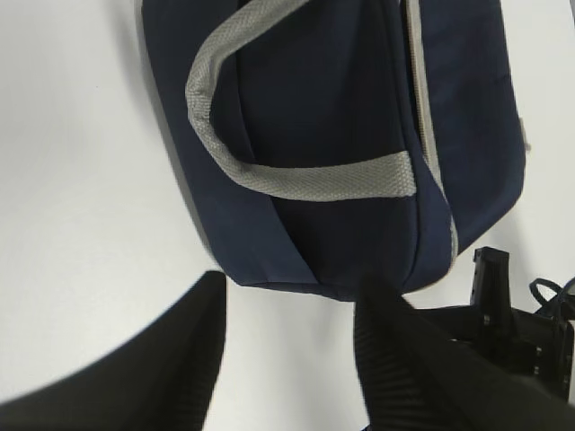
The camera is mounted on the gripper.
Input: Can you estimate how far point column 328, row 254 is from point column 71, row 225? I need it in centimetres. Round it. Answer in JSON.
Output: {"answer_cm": 18}
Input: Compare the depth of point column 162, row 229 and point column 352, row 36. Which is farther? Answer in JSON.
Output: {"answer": "point column 162, row 229"}
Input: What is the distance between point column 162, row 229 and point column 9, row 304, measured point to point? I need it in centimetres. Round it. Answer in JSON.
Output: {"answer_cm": 11}
